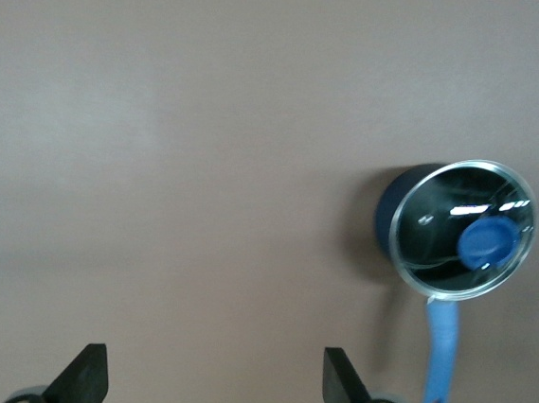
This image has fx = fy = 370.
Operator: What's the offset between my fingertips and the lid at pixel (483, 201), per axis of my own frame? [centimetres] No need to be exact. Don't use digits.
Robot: right: thirty centimetres; up: seven centimetres; forward: twenty-seven centimetres
